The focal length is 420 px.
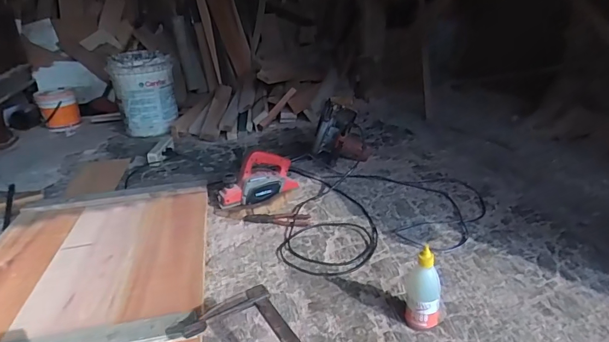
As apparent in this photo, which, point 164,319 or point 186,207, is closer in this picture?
point 164,319

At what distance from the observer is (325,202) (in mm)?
1362

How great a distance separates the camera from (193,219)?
1235mm

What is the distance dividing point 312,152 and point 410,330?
0.847 metres

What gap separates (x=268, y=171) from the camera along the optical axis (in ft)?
4.576

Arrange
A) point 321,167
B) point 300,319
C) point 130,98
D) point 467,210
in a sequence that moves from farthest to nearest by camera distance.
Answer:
1. point 130,98
2. point 321,167
3. point 467,210
4. point 300,319

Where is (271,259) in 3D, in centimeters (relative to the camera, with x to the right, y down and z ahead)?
(-8.8, 23.7, 113.1)

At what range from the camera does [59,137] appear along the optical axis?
2112mm

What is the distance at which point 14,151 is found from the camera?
6.443ft

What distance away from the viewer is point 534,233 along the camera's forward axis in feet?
3.813

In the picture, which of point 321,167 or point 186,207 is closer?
point 186,207

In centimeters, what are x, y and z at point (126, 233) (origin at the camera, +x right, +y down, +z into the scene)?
(-50.0, 17.4, 118.5)

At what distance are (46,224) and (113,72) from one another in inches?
35.51

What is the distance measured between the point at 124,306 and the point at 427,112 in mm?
1578

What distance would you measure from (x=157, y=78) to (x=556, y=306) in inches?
69.34

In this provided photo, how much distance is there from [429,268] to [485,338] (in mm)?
193

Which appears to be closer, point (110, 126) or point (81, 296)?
point (81, 296)

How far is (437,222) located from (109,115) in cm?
192.2

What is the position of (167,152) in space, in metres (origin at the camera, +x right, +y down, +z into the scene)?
(-0.570, -0.078, 1.757)

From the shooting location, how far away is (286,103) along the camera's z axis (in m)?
2.084

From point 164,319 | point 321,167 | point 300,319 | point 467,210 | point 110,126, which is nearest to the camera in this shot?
point 164,319

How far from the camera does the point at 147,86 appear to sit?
194.8 cm

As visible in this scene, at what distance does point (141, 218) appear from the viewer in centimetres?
126.2
